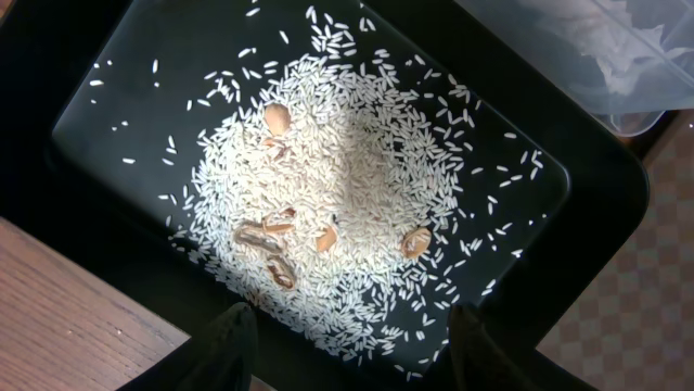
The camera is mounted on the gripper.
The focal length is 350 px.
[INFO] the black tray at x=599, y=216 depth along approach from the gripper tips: 3.3 in.
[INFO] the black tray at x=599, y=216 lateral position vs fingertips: 5.0 in to the right.
